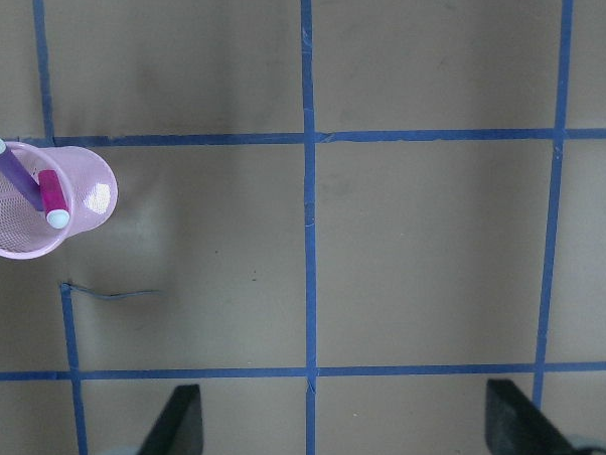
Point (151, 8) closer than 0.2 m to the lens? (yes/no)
No

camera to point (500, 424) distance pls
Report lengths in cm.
Around 13.4 cm

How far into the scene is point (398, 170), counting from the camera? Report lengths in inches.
Around 17.8 in

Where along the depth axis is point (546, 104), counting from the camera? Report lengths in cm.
Around 44.0 cm

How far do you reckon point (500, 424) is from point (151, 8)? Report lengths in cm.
Around 43.3 cm

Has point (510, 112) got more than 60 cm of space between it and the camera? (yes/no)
No

